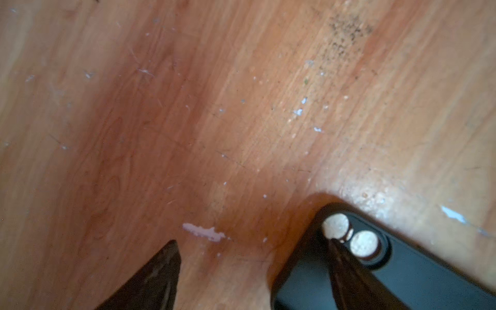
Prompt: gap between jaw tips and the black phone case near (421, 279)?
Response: 8.9 cm

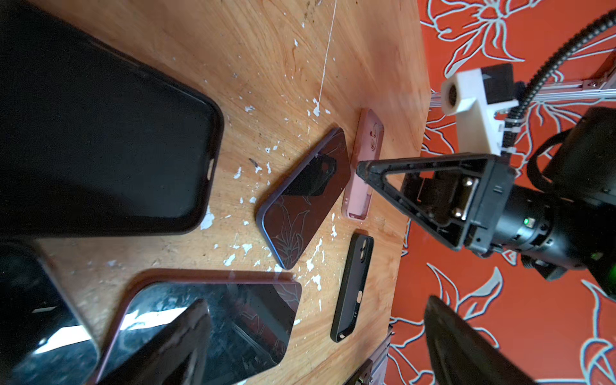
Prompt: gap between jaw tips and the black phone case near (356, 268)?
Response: 27.6 cm

